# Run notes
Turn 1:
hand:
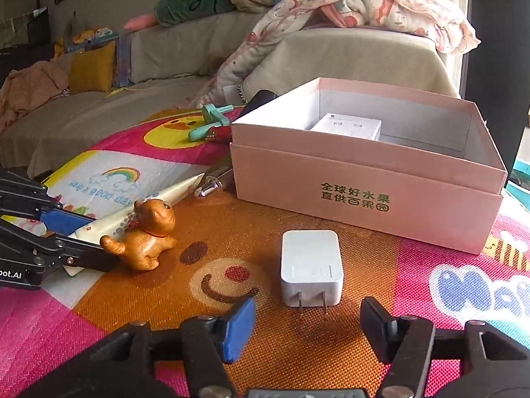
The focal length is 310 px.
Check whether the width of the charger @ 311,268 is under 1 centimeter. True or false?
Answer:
False
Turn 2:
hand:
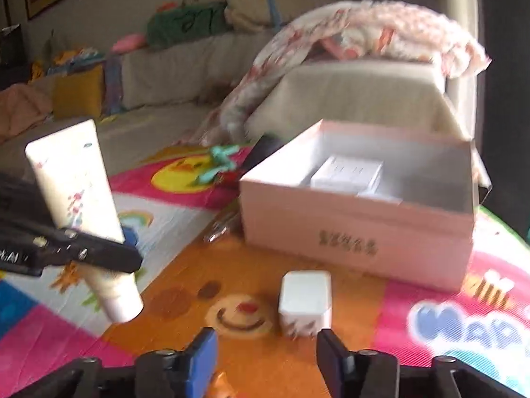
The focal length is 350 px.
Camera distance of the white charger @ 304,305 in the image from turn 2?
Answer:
23.7 centimeters
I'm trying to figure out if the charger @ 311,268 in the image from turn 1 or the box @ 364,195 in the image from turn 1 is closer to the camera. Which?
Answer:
The charger
